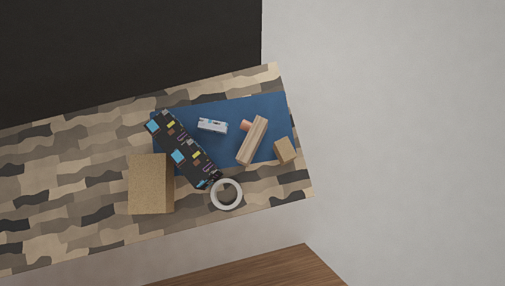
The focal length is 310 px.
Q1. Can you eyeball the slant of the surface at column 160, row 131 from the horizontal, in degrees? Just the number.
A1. 0

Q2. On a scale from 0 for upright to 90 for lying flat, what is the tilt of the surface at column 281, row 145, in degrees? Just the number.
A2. 90

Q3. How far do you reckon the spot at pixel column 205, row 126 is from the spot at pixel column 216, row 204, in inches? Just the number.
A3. 10.5

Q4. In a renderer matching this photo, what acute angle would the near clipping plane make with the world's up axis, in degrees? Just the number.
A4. 80

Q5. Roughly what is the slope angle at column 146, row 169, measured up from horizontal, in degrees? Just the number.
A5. 0

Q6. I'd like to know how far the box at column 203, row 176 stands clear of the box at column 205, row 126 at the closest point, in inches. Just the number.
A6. 1.4

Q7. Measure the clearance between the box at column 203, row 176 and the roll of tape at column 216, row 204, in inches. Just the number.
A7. 0.4

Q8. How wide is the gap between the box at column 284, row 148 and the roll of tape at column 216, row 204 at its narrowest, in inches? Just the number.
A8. 6.2

